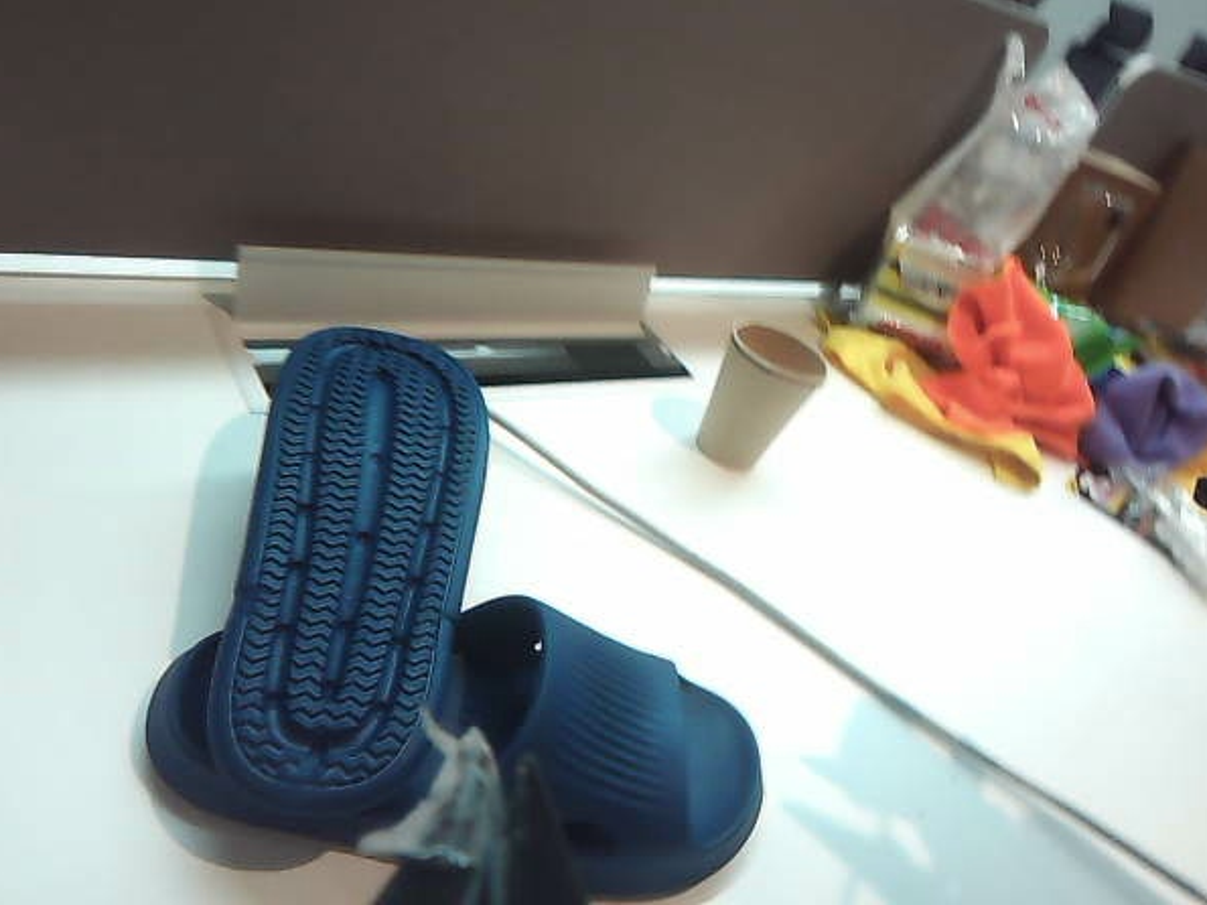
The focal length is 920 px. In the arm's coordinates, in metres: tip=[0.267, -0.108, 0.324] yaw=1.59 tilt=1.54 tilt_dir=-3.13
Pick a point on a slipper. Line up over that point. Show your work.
Slipper: pixel (325, 670)
Going straight down, the gripper lands: below the image
Gap right in the image ≈ -0.043 m
Gap up in the image ≈ 0.210 m
Image right, in the arm's axes = (cos(yaw), sin(yaw)) = (cos(1.59), sin(1.59)) = (-0.019, 1.000)
Image up, in the arm's axes = (-sin(yaw), cos(yaw)) = (-1.000, -0.019)
Move = gap right * image right + gap up * image up = -0.043 * (-0.019, 1.000) + 0.210 * (-1.000, -0.019) = (-0.209, -0.047) m
Target = tip + move = (0.267, -0.108) + (-0.209, -0.047) = (0.058, -0.155) m
Distance to move = sqrt((-0.209)^2 + (-0.047)^2) = 0.214 m
Lined up before the move (within 0.02 m)? 0.214 >= 0.02, so no
